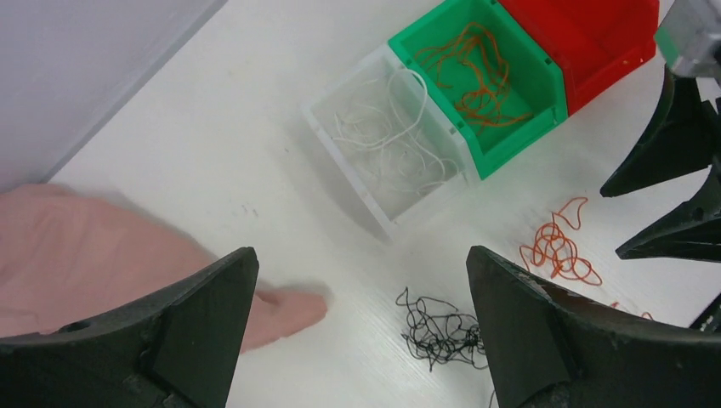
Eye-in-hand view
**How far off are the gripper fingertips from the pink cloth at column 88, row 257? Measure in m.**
0.439 meters

